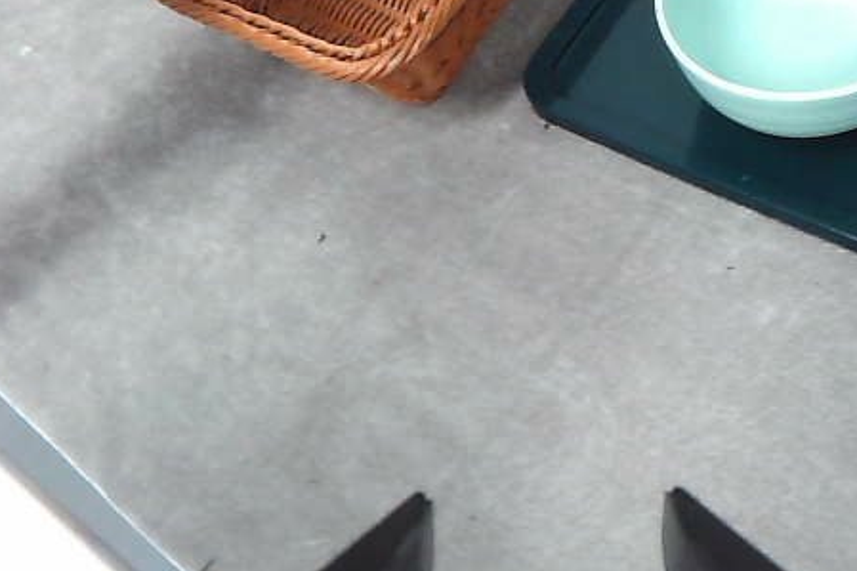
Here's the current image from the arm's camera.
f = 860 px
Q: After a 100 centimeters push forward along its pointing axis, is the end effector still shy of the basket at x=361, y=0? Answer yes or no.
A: no
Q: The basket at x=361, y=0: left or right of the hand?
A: left
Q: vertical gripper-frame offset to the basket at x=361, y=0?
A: up by 6.0 centimeters
